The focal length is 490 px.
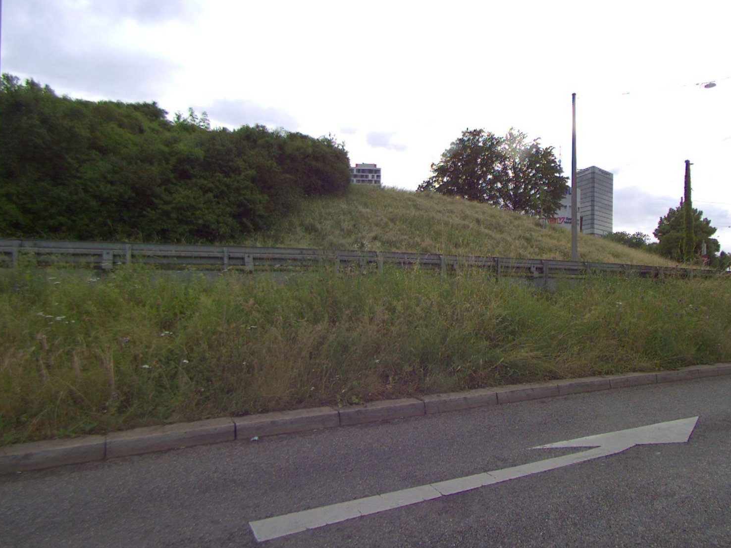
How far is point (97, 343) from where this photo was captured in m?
5.07

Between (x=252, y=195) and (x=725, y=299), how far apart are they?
2011 centimetres

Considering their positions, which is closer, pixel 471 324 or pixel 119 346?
pixel 119 346

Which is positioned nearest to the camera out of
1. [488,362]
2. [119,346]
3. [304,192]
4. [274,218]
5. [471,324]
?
[119,346]

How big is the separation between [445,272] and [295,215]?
2088 cm

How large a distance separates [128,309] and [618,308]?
734 cm

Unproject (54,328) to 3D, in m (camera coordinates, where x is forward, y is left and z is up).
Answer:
(5.58, 3.36, -0.58)

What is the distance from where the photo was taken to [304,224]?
89.5ft

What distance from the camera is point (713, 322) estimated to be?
8250 mm

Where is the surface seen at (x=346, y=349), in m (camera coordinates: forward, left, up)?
(5.91, 0.22, -0.88)

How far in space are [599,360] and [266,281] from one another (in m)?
5.10

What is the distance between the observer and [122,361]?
5195mm

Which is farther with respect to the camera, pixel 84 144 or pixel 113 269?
pixel 84 144

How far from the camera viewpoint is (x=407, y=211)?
1294 inches

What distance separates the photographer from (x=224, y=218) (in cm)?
2325

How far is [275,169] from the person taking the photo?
2574cm

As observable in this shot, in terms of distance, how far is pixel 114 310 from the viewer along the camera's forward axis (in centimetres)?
613

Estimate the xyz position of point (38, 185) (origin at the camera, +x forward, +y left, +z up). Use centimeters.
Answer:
(1964, 1235, 323)

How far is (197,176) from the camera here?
23040 mm

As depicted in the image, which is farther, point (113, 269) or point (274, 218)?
point (274, 218)

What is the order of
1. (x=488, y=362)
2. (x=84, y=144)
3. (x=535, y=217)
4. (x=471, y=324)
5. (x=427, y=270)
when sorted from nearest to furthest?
(x=488, y=362)
(x=471, y=324)
(x=427, y=270)
(x=84, y=144)
(x=535, y=217)

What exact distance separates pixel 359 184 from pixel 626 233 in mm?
48191

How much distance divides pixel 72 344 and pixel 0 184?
57.1 feet
